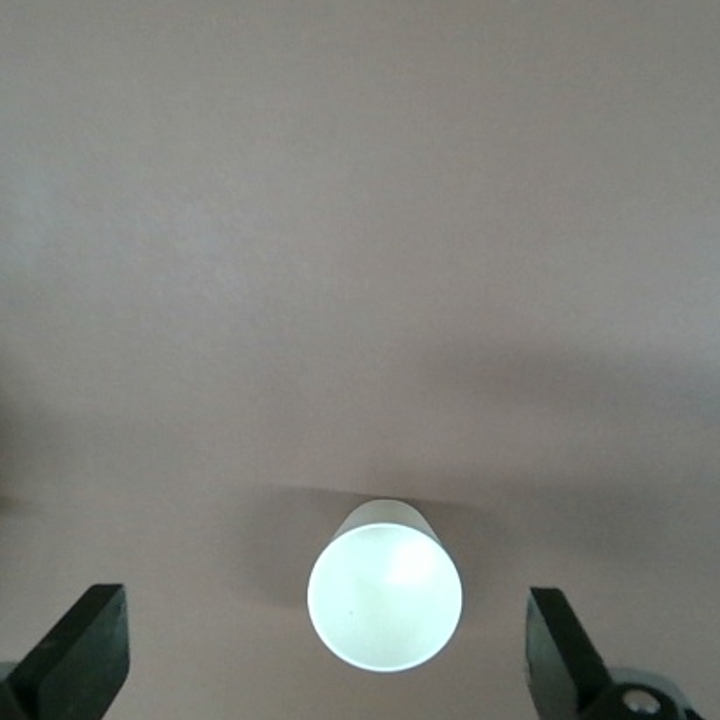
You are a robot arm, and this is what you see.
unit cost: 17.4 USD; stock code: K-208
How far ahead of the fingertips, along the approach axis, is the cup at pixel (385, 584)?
Approximately 17.7 centimeters.
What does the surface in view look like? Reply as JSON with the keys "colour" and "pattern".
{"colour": "greyish beige", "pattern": "plain"}
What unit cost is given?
17.4 USD
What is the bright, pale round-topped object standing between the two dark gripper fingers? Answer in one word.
Cup
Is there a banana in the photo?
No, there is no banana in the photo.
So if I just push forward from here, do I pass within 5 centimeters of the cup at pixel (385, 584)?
no
